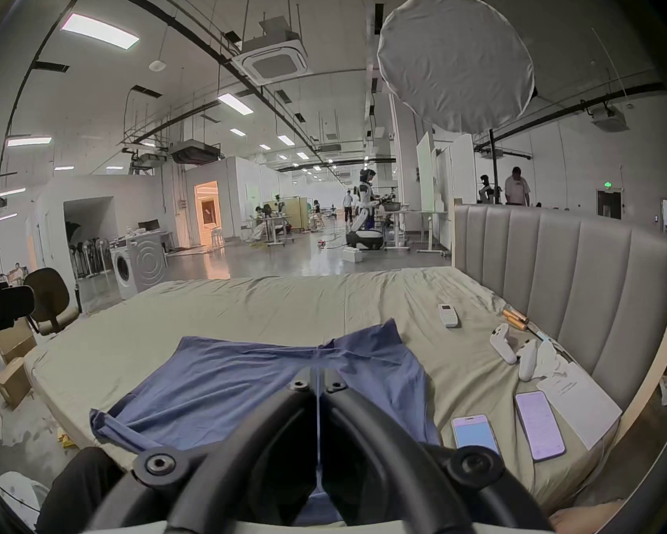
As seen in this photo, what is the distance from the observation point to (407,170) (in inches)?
215.90

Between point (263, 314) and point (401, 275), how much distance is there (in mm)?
698

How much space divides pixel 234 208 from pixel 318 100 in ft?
15.406

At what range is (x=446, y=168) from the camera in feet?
10.871

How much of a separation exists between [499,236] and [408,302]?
1.433ft

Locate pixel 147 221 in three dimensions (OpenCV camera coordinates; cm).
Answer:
(-601.9, -153.2, 568.5)

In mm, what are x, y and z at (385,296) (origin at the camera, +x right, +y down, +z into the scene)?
(208, 114, 885)

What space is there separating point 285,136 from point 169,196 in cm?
446.7

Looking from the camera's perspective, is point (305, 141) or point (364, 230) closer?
point (364, 230)

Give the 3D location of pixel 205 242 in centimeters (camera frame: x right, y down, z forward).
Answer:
(-436.0, -85.7, 694.6)

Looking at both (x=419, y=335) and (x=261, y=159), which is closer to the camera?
(x=419, y=335)

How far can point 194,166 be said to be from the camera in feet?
21.755

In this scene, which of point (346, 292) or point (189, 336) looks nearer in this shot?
point (189, 336)

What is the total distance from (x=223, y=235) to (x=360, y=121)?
6.253 meters

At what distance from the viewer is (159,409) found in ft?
1.031

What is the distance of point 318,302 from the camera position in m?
0.862

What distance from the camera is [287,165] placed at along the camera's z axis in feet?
24.750

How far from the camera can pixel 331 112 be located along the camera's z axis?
704.5 centimetres

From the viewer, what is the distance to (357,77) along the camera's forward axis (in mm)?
5306

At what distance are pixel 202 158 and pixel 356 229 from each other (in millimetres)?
5770

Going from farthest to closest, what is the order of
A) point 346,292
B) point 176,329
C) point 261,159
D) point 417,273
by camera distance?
point 261,159 > point 417,273 > point 346,292 > point 176,329

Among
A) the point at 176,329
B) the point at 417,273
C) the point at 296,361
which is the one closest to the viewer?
the point at 296,361

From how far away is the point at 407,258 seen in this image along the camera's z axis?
3.496 m
